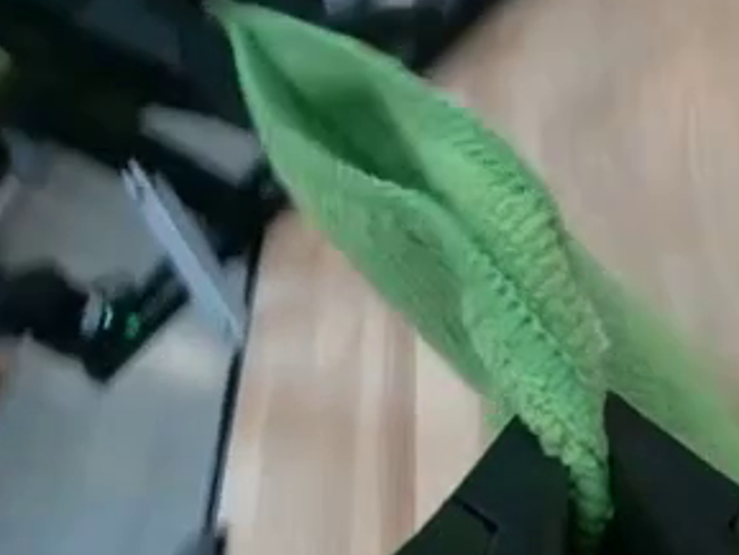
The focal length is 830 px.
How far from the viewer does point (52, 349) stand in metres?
0.795

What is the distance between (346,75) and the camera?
0.139m

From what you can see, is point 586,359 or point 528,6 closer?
point 586,359

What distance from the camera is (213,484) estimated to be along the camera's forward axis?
1.778ft

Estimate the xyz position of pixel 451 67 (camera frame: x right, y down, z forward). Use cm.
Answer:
(5.5, -13.7, 54.0)

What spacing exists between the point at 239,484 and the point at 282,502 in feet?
0.203

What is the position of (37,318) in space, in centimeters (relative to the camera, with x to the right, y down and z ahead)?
(-29.1, 3.7, 78.0)

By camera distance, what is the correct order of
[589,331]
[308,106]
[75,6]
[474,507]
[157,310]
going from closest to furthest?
1. [474,507]
2. [589,331]
3. [308,106]
4. [75,6]
5. [157,310]

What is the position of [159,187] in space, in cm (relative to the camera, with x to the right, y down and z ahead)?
(-14.9, -6.5, 62.9)

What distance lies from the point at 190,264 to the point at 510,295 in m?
0.544

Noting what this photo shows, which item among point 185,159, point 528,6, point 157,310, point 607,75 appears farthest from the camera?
point 157,310

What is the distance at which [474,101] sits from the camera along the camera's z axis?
491mm

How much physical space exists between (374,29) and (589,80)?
0.587ft

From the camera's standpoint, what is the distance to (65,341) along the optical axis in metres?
0.795

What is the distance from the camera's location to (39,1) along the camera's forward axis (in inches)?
6.49

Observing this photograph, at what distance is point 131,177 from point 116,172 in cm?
1.2

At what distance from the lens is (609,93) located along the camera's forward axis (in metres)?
0.382

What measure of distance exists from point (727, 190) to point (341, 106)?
0.666 ft

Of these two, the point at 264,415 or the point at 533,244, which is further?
the point at 264,415

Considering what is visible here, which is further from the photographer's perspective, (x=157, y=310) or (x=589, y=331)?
(x=157, y=310)

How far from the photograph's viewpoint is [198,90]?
0.177 meters

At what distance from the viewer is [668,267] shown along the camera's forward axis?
0.299 metres

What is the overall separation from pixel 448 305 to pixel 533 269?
0.051ft
